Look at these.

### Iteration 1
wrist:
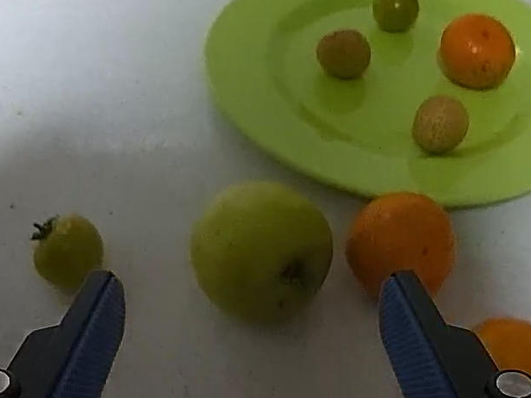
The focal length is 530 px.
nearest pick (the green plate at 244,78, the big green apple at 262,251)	the big green apple

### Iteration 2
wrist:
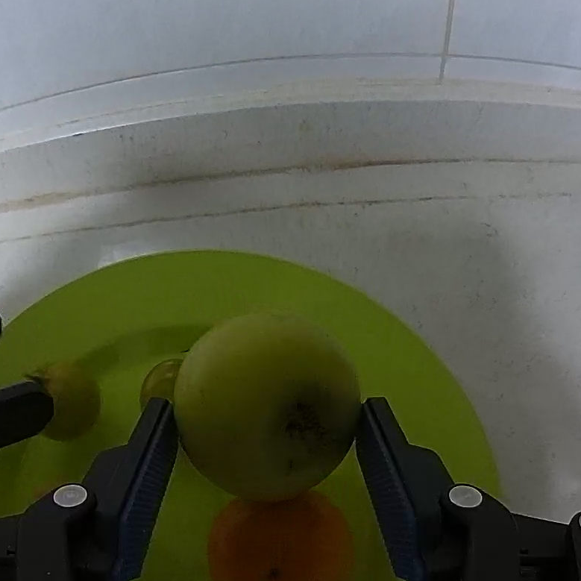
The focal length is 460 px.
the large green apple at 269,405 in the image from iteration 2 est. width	4.6 centimeters
